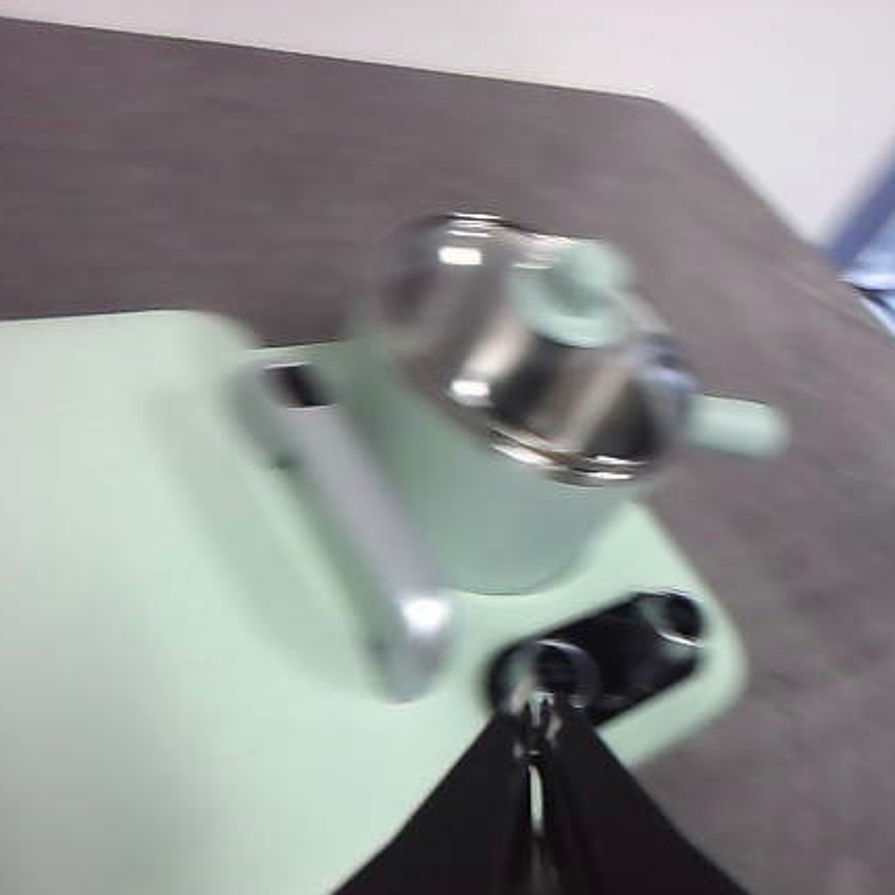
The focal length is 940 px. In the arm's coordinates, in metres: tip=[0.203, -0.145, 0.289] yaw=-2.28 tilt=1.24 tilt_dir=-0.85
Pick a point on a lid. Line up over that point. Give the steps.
Lid: pixel (513, 323)
Where the gripper would land: below the image
Error right in the image ≈ 0.030 m
Error up in the image ≈ 0.287 m
Image right, in the arm's axes = (cos(yaw), sin(yaw)) = (cos(-2.28), sin(-2.28)) = (-0.651, -0.759)
Image up, in the arm's axes = (-sin(yaw), cos(yaw)) = (0.759, -0.651)
Move = error right · image right + error up · image up = 0.030 · (-0.651, -0.759) + 0.287 · (0.759, -0.651) = (0.198, -0.210) m
Target = tip + move = (0.203, -0.145) + (0.198, -0.210) = (0.401, -0.355) m
Distance to move = √(0.198² + (-0.210)²) = 0.289 m
Lined up to begin with (within 0.02 m)? 0.289 ≥ 0.02, so no
